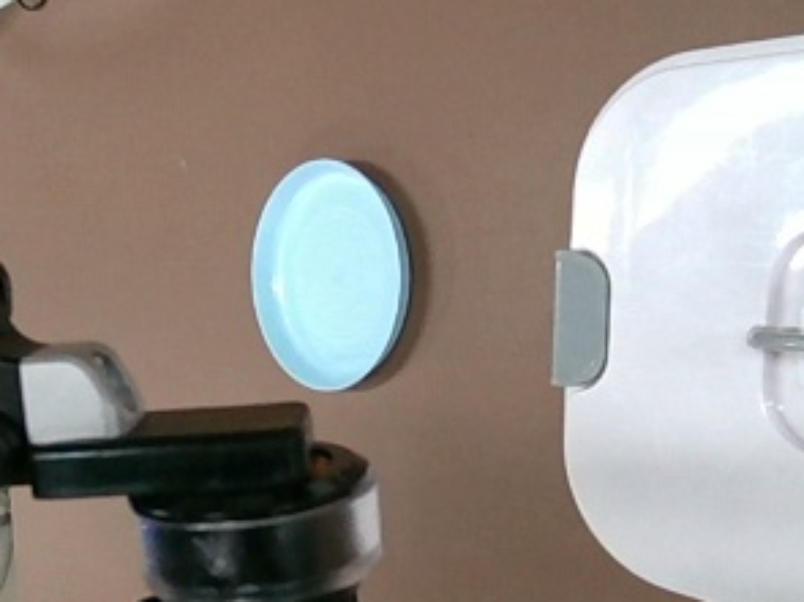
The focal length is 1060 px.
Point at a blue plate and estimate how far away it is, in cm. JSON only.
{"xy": [331, 273], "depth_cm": 85.0}
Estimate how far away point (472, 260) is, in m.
0.74
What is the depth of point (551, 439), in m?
0.70
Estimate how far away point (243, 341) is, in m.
0.96
